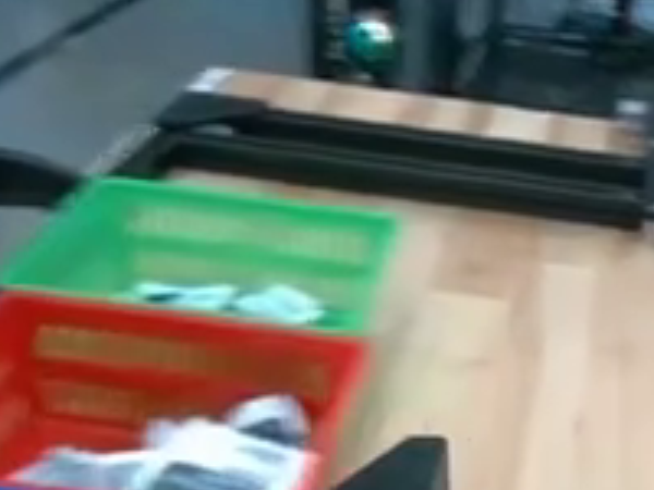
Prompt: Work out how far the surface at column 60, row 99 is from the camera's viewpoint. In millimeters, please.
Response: Approx. 3176 millimeters.

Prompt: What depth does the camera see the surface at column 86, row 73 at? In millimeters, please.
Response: Approx. 3342 millimeters.

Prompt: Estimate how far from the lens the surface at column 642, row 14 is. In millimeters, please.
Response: Approx. 2983 millimeters.

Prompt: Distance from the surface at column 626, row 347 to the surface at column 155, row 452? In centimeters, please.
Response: Approx. 24.9 centimeters.

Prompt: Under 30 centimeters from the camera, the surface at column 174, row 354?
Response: No.

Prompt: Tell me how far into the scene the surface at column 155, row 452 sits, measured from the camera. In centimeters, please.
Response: Approx. 40.1 centimeters.

